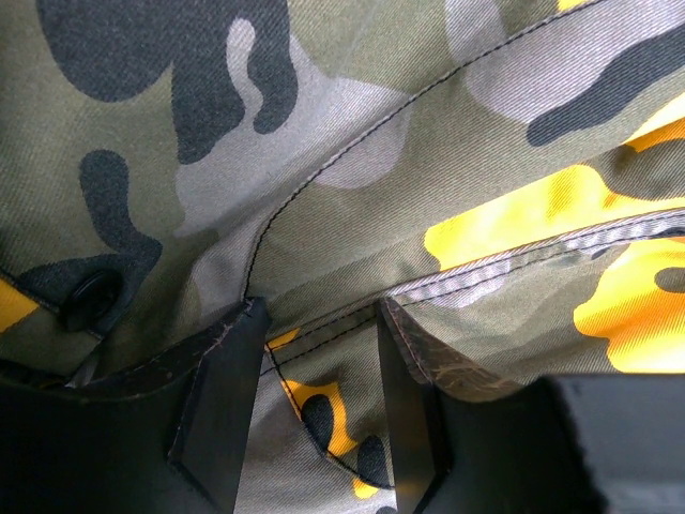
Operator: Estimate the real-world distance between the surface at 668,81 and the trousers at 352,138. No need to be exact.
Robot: 8 centimeters.
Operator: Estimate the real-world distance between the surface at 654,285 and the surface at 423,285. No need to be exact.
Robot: 9 centimeters.
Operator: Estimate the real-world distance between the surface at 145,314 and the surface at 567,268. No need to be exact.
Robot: 14 centimeters.
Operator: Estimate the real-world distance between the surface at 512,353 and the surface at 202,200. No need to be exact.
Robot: 12 centimeters.
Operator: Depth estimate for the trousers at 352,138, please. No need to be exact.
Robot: 11 centimeters.
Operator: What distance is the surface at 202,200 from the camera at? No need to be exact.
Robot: 11 centimeters.
